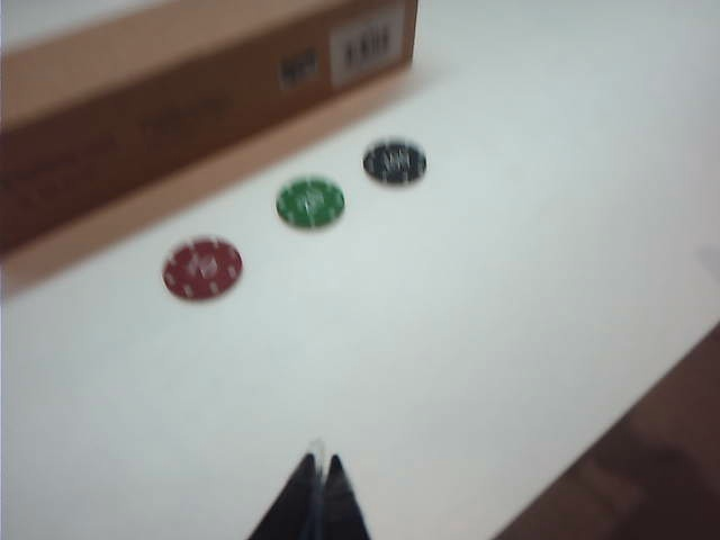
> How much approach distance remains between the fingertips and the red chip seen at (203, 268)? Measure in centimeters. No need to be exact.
16 cm from the fingertips.
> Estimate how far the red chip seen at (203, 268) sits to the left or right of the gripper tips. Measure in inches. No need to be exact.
Approximately 3 in left.
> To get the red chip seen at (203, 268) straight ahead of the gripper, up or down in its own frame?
It's down in the gripper's frame.
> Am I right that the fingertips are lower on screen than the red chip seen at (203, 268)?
Yes.
